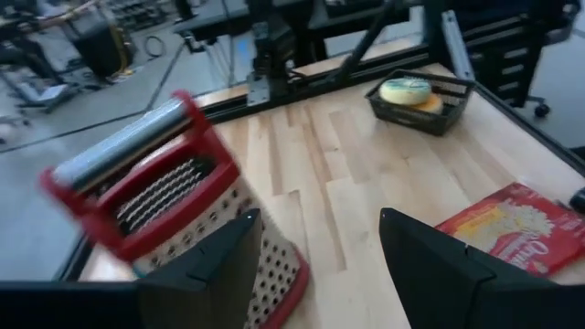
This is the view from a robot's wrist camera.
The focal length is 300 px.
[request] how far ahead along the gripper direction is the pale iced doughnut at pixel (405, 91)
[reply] 39.7 centimetres.
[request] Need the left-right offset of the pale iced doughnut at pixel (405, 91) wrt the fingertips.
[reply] Right 16.8 centimetres.
